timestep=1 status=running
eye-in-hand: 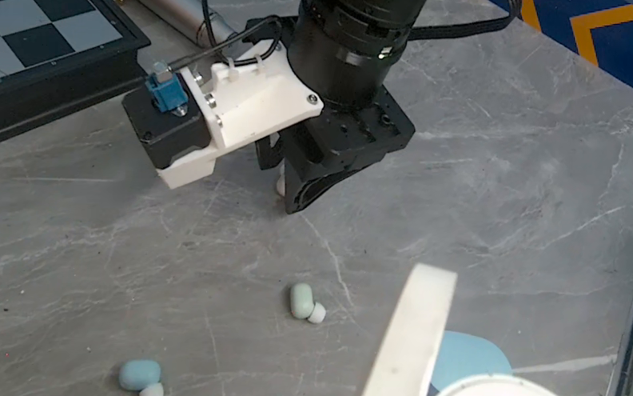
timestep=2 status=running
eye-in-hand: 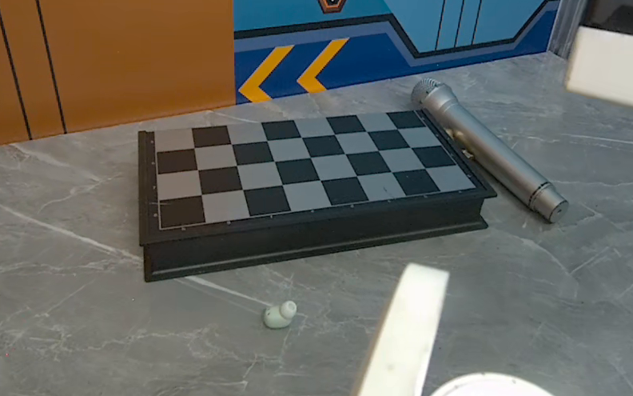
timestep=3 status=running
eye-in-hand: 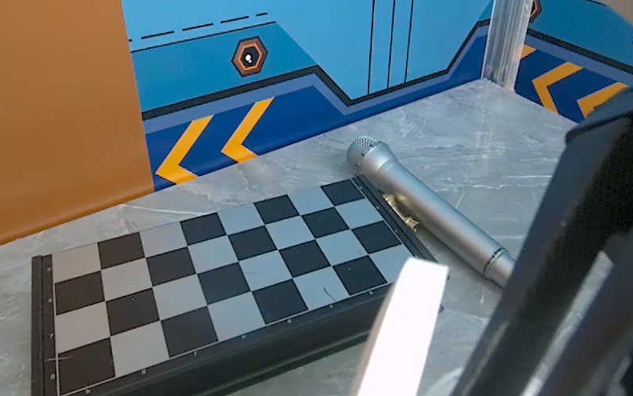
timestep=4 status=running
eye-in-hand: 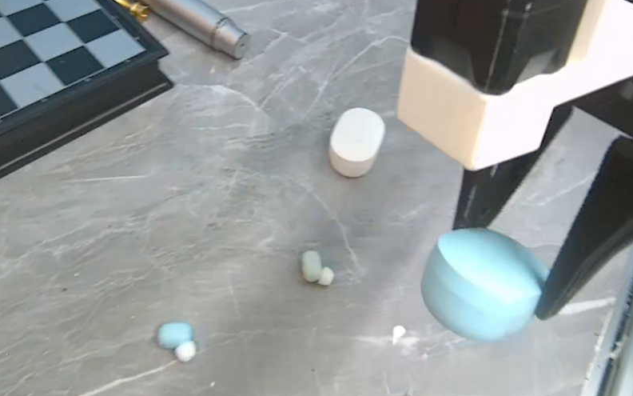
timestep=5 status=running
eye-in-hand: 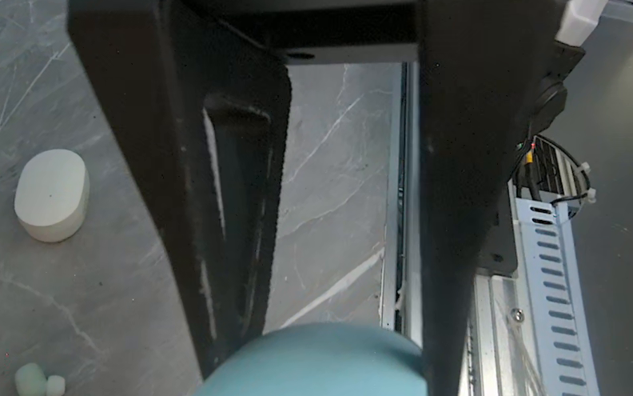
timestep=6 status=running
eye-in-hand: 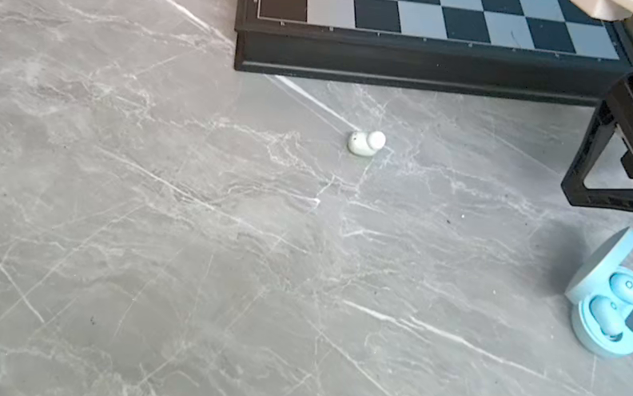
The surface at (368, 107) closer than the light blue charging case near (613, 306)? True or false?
false
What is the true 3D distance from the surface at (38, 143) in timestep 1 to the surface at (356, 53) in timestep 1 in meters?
It's about 0.245 m.
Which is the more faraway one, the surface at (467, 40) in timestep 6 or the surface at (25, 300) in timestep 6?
My answer is the surface at (467, 40) in timestep 6.
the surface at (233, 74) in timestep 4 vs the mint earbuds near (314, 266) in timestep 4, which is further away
The surface at (233, 74) in timestep 4.
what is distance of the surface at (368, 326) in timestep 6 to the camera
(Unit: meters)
It's 0.318 m away.
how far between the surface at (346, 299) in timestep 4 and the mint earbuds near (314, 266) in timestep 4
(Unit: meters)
Around 0.032 m.
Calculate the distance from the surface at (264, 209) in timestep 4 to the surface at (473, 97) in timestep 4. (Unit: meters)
It's about 0.317 m.
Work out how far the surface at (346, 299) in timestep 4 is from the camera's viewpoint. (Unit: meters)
That's 0.390 m.
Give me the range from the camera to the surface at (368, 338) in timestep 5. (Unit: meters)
0.112 m or so.
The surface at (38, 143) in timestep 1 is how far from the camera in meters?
0.385 m.
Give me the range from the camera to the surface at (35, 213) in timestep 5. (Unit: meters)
It's 0.351 m away.
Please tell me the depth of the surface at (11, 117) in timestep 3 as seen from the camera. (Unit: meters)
The depth is 0.515 m.
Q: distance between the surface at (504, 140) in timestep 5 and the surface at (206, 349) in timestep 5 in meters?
Close to 0.069 m.
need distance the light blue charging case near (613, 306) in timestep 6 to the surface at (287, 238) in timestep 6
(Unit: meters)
I'd say 0.200 m.
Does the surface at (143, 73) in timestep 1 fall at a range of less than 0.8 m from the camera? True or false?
true
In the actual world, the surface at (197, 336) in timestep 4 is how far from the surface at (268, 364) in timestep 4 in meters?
It's about 0.051 m.
